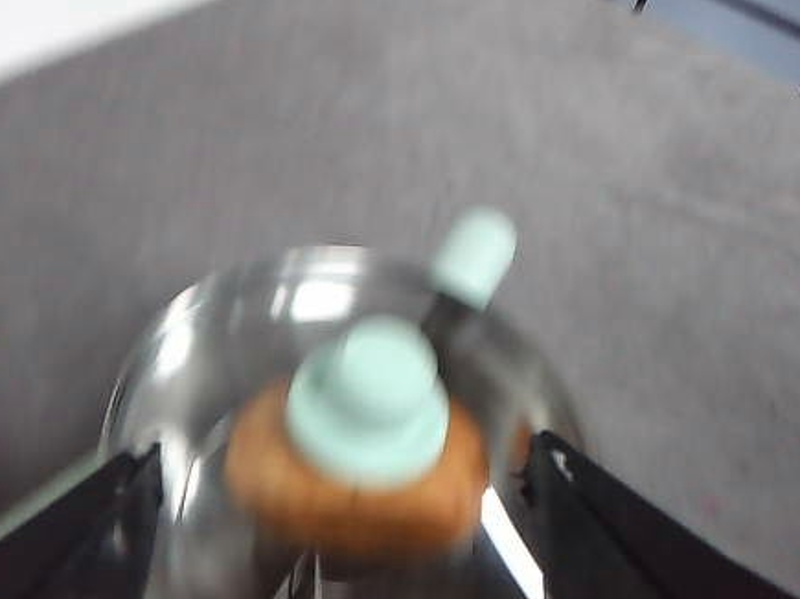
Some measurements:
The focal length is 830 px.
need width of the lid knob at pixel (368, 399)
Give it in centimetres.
The estimated width of the lid knob at pixel (368, 399) is 4.8 cm.

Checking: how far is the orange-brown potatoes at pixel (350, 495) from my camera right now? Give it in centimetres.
The distance between the lens and the orange-brown potatoes at pixel (350, 495) is 25.3 cm.

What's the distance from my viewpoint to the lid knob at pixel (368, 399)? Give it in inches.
Along the camera's viewing axis, the lid knob at pixel (368, 399) is 9.1 in out.

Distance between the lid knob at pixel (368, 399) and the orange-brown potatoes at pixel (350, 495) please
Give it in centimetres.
The Euclidean distance from the lid knob at pixel (368, 399) to the orange-brown potatoes at pixel (350, 495) measures 4.0 cm.

